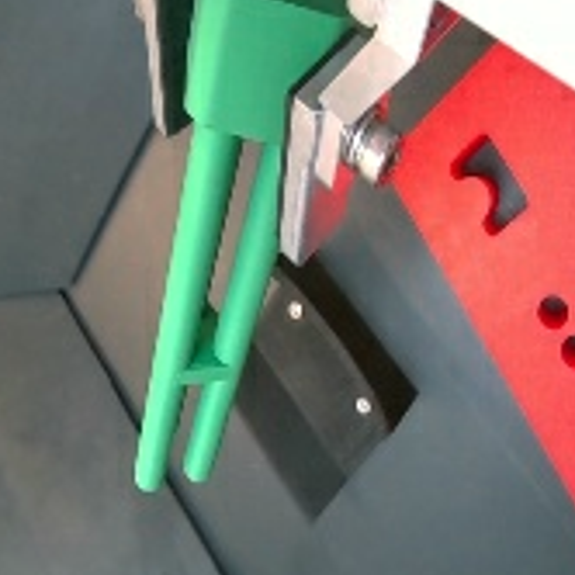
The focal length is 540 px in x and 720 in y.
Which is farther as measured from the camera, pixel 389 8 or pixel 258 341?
pixel 258 341

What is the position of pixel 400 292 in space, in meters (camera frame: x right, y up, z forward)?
(0.082, -0.003, 0.412)

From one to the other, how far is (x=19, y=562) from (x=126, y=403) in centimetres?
14.7

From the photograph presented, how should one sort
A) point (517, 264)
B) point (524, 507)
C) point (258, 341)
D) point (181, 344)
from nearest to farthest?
point (181, 344)
point (517, 264)
point (524, 507)
point (258, 341)

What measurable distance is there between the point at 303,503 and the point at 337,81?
13.98 inches

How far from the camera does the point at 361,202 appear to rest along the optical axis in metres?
0.417

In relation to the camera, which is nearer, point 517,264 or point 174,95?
point 174,95

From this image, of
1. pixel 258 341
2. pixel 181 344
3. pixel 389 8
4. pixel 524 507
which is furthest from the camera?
pixel 258 341

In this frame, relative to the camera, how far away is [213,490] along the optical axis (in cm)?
50.3

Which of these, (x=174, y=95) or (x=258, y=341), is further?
(x=258, y=341)

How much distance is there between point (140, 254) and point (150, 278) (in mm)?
21

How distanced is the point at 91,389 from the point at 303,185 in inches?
18.63

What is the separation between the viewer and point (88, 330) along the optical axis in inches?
21.93

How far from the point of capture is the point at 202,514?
51.1cm

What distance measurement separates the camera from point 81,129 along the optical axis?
1.562ft

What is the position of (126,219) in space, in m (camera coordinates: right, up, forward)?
(-0.158, 0.050, 0.516)

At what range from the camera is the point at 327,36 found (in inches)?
4.53

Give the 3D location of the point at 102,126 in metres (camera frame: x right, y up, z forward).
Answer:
(-0.171, 0.112, 0.478)

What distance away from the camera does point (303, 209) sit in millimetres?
120

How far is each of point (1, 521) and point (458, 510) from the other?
40.0 centimetres

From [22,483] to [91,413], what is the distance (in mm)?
80

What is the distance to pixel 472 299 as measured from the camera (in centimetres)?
34.3

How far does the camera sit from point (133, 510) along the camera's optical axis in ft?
1.648
